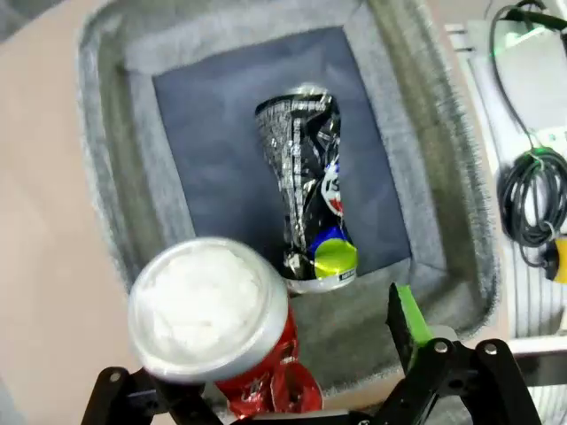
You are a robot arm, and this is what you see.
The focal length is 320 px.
What distance is the spot at (320, 298) from the camera at?
A: 0.248 m
B: 0.135 m
Answer: A
Depth estimate for the spot at (174, 55), please.
A: 0.366 m
B: 0.226 m
C: 0.086 m
D: 0.140 m
Answer: B
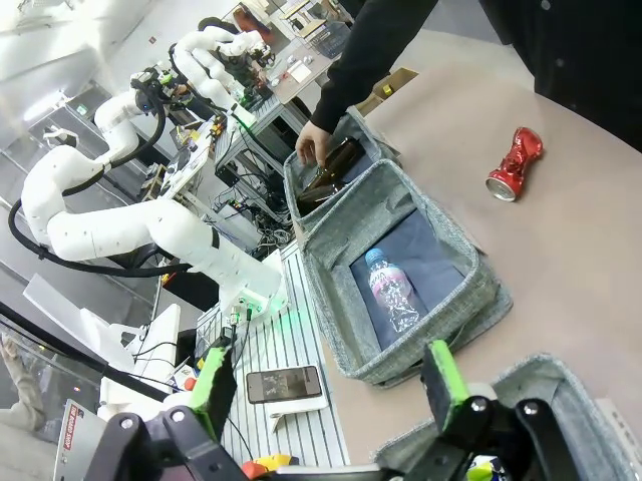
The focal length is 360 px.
What distance is the spot at (430, 326) from the camera at?
A: 0.571 m
B: 0.379 m
Answer: B
Depth estimate for the spot at (197, 192), please.
A: 1.132 m
B: 4.990 m
C: 0.539 m
D: 2.377 m
Answer: D
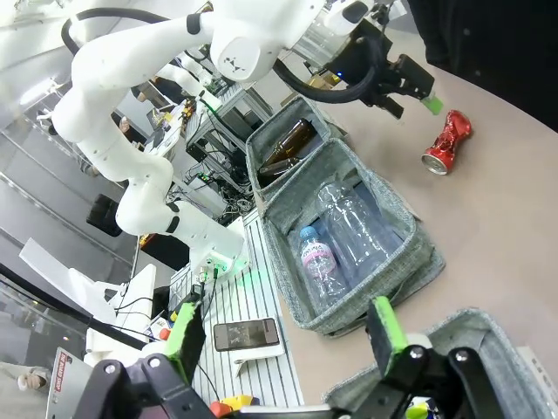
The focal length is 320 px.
What distance is the spot at (445, 75) from the camera at?
A: 0.381 m
B: 0.623 m
Answer: B
Depth estimate for the spot at (241, 106), please.
A: 4.837 m
B: 8.959 m
C: 2.611 m
D: 1.410 m
Answer: C
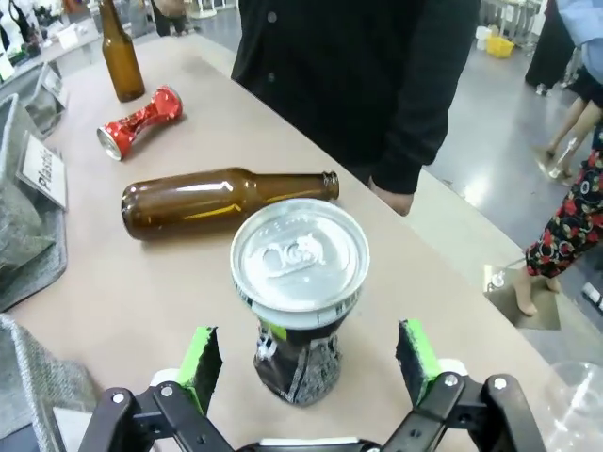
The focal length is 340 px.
What distance is the spot at (131, 326) from the camera at?
A: 0.467 m
B: 0.879 m
C: 0.248 m
Answer: C
Depth estimate for the spot at (487, 61), please.
A: 5.559 m
B: 2.979 m
C: 10.374 m
D: 1.596 m
Answer: B
